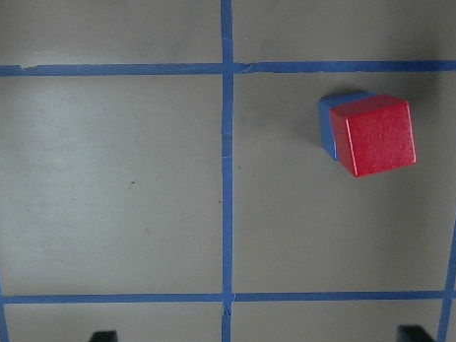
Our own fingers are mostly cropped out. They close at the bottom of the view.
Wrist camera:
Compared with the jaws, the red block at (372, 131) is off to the right.
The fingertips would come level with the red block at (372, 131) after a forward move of 19.2 centimeters.
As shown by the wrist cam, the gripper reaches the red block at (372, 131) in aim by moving up.
